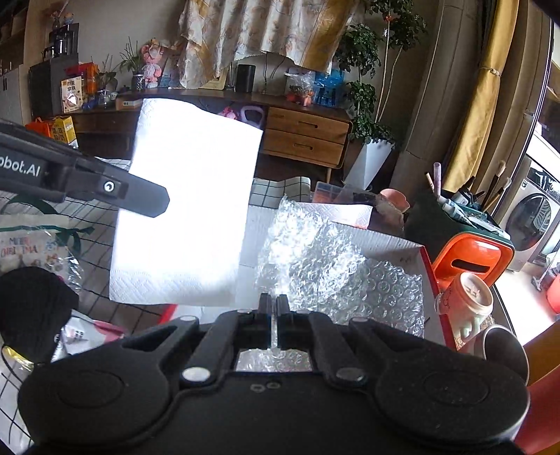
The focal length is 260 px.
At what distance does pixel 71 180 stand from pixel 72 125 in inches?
91.88

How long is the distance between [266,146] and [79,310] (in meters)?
1.457

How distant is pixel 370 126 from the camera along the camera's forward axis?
1.376 metres

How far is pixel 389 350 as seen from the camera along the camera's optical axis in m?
0.069

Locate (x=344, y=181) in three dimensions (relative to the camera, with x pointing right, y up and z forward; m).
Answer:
(0.471, 0.381, 1.698)

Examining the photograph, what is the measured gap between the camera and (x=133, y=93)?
1.466m

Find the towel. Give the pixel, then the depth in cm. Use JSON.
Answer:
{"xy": [189, 207], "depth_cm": 14.5}

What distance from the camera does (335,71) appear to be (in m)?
1.388

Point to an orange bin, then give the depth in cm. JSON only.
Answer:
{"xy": [469, 256], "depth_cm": 32.7}

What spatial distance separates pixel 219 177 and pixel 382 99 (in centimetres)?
162.1

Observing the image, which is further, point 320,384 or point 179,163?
point 179,163

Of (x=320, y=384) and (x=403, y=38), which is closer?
(x=320, y=384)

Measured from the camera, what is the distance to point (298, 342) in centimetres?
9.9

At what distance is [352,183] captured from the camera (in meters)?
1.671

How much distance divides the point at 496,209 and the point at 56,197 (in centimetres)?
164.5

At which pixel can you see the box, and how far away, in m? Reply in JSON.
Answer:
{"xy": [429, 270], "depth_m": 0.275}

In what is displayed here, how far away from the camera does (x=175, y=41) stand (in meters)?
1.341

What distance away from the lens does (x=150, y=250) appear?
13.6cm

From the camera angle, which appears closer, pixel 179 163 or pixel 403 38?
pixel 179 163

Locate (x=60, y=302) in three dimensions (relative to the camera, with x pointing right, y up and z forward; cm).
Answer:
(-25.2, -7.5, 22.2)
